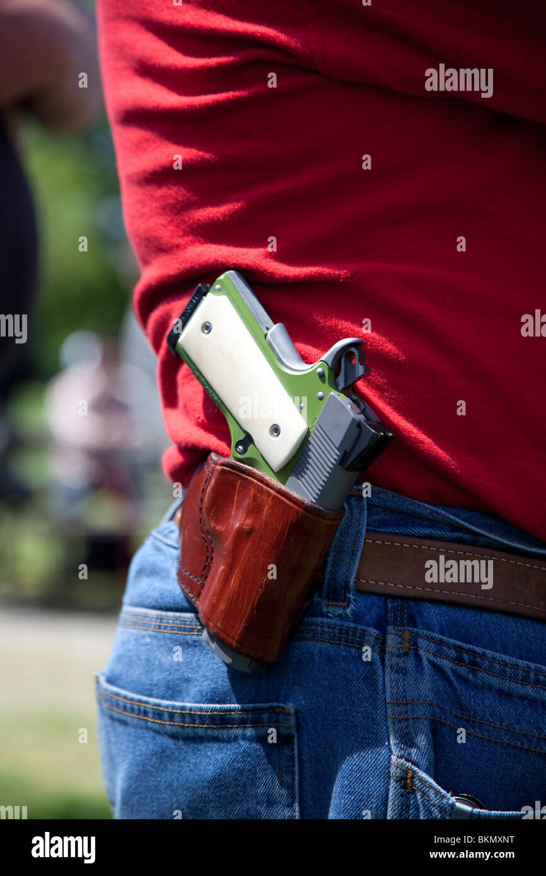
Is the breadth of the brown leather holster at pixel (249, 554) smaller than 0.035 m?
nope

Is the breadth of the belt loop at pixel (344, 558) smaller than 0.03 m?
yep

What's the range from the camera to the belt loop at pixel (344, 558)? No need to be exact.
about 69 cm

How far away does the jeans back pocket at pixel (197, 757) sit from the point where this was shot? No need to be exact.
about 70 cm

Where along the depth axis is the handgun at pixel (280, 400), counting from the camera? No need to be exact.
about 70 cm

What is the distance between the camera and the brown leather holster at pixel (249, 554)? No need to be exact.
about 70 cm

